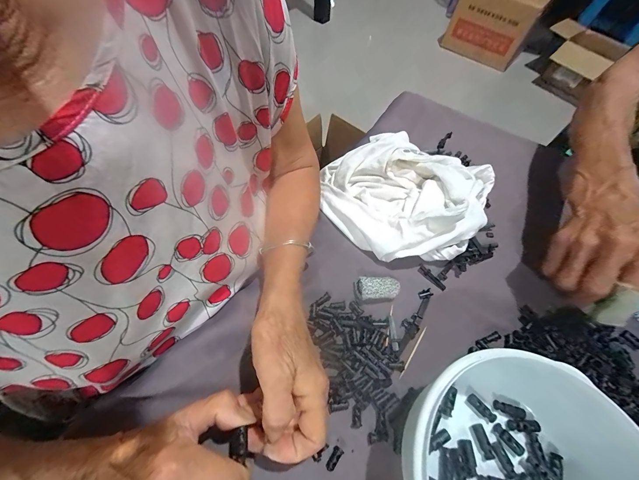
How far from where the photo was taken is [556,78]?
141.9 cm

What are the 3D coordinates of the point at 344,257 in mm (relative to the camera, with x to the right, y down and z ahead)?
(30, 21, 329)

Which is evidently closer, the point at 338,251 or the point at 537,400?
the point at 537,400

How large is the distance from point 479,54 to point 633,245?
176.8 cm

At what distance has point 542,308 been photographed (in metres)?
0.299

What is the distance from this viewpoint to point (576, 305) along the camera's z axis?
0.972ft

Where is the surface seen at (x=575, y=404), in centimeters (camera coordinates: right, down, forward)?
(19.6, 12.6, 20.7)

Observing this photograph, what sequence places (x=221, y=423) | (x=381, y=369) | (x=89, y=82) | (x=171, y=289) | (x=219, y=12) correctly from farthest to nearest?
(x=381, y=369) → (x=171, y=289) → (x=221, y=423) → (x=219, y=12) → (x=89, y=82)

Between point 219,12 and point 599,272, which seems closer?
point 219,12

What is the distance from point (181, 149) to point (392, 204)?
233 millimetres

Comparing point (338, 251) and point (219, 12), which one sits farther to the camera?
point (338, 251)

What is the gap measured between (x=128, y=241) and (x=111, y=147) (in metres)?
0.060

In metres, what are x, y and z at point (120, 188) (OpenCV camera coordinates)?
(-0.110, -0.028, 0.150)

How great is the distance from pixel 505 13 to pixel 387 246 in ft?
6.023

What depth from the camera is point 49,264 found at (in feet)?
0.467

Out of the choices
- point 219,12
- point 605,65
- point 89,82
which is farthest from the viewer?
point 605,65

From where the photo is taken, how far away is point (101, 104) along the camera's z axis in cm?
13.2

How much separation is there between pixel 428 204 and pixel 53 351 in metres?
0.342

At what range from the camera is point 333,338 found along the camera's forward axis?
27.3cm

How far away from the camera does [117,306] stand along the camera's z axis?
7.29 inches

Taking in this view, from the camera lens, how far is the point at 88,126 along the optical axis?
0.129 m

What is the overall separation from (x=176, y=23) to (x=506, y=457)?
39.4 centimetres

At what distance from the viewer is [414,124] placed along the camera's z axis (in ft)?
1.643
